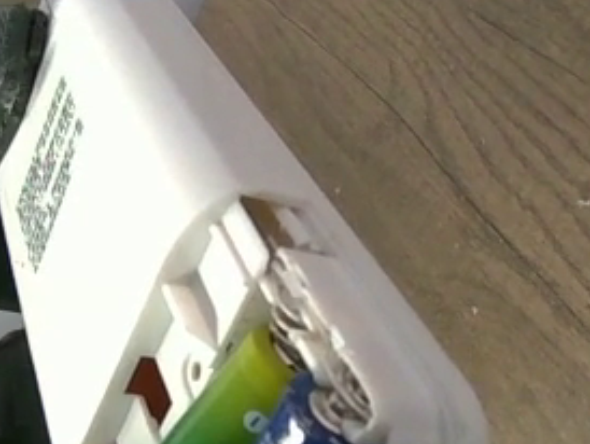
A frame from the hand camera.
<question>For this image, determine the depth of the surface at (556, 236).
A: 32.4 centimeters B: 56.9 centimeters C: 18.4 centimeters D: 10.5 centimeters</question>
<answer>A</answer>
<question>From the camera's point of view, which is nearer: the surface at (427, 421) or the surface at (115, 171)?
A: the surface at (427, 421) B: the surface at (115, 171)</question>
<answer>A</answer>
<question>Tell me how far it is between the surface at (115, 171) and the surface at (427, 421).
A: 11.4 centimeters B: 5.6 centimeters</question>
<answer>B</answer>
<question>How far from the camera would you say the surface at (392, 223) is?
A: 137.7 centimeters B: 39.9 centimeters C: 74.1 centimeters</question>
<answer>B</answer>
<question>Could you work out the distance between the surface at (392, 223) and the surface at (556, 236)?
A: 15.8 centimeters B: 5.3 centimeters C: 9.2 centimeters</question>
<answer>C</answer>
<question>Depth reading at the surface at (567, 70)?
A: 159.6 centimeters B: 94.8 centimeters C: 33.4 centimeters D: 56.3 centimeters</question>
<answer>C</answer>
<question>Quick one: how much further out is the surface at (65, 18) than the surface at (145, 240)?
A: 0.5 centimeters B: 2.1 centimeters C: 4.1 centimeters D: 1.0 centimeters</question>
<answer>C</answer>
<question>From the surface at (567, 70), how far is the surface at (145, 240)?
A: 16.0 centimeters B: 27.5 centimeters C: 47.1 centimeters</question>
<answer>B</answer>
